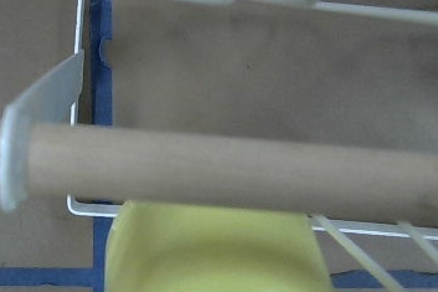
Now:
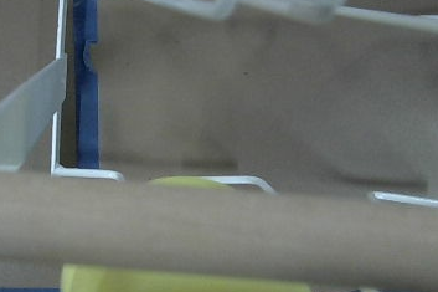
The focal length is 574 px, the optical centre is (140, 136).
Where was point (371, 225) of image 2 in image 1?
[348, 163]
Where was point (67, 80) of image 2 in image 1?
[84, 74]
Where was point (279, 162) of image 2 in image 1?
hidden
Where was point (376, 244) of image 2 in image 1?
[352, 178]
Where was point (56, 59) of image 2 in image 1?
[75, 53]
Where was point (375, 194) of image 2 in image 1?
hidden
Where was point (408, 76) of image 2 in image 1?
[398, 69]
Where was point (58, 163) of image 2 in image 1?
hidden
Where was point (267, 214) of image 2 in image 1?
[265, 154]
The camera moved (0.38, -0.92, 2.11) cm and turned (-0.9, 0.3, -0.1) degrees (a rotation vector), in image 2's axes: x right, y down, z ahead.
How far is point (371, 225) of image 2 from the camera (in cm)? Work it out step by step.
Match in image 1: (348, 163)
Lens distortion: small
With the camera's turn undone = (348, 163) rotated by (0.9, -0.3, 0.1) degrees = (344, 154)
Disparity in y = 154 - 225 = -71 px
Pixels from centre = 154 - 136 = 18 px
Depth = (focal length * move down - pixels from centre * move ahead) / disparity = (574 * (-0.92) - 18 * 2.11) / (-71) = (-528.08 - 37.98) / (-71) = -566.06 / (-71) = 8.0 cm
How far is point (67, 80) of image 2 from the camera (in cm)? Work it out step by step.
Match in image 1: (84, 74)
Lens distortion: small
With the camera's turn undone = (84, 74) rotated by (0.9, -0.3, 0.1) degrees = (81, 65)
Disparity in y = 65 - 80 = -15 px
Pixels from centre = 65 - 136 = -71 px
Depth = (focal length * move down - pixels from centre * move ahead) / disparity = (574 * (-0.92) - (-71) * 2.11) / (-15) = (-528.08 - (-149.81)) / (-15) = -378.27 / (-15) = 25.2 cm
